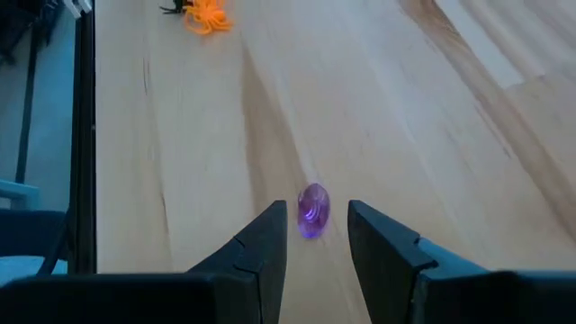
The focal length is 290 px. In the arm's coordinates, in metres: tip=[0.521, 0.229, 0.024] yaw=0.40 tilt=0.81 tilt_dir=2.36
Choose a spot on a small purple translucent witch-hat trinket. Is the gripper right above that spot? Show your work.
Small purple translucent witch-hat trinket: at (313, 210)
Going straight down, the gripper lands at: (336, 223)
Offset right in the picture: about -0.010 m
Offset up in the picture: about 0.007 m
Picture right, in the arm's axes = (cos(yaw), sin(yaw)) = (cos(0.40), sin(0.40)) = (0.921, 0.389)
Picture up, in the arm's axes = (-sin(yaw), cos(yaw)) = (-0.389, 0.921)
Move = offset right * picture right + offset up * picture up = -0.010 * (0.921, 0.389) + 0.007 * (-0.389, 0.921) = (-0.012, 0.003) m
Goal = tip + move = (0.521, 0.229) + (-0.012, 0.003) = (0.509, 0.232) m
Distance to move = sqrt((-0.012)^2 + 0.003^2) = 0.012 m
Lined up (within 0.02 m)? 0.012 < 0.02, so yes
